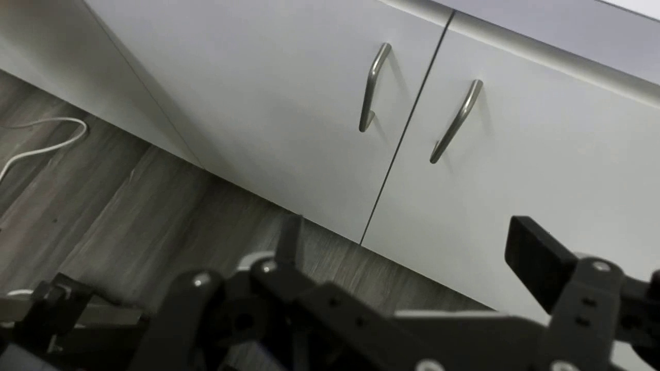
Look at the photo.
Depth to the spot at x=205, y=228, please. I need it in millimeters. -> 1086 millimeters
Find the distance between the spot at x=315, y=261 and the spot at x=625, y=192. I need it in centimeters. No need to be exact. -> 82 centimeters
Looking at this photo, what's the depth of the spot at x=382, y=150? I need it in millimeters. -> 512 millimeters
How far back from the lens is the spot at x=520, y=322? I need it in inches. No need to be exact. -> 4 inches
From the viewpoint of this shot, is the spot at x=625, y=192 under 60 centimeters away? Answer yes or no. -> yes
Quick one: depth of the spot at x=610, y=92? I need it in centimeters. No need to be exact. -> 28 centimeters
